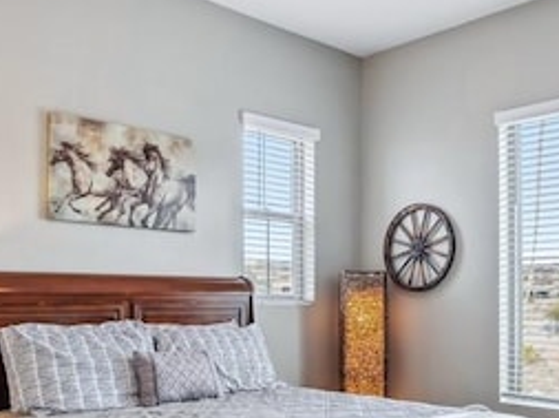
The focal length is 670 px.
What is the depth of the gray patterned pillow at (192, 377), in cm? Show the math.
Endpoints: (154, 381), (222, 381)
Physical size ≈ 33.1 cm
Apparent size = 222 - 154 = 68 px
Distance = focal length · physical size / apparent size = 670 · 33.1 / 68 = 326.1 cm
